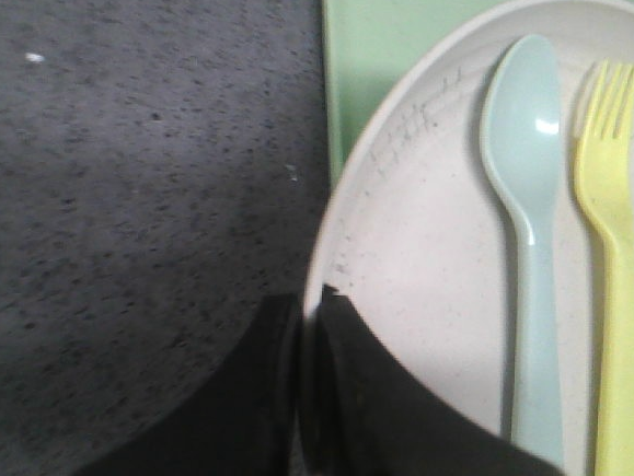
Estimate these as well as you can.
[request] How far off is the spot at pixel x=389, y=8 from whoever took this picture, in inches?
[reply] About 11.0 in
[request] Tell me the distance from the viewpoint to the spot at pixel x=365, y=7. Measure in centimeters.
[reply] About 27.3 cm
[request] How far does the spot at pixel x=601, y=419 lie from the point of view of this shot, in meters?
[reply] About 0.179 m
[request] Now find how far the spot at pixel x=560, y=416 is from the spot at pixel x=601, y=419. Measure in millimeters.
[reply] About 18 mm
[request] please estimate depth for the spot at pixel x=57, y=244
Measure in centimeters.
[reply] About 18.6 cm
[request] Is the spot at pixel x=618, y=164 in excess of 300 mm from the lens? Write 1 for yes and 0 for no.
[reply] 0
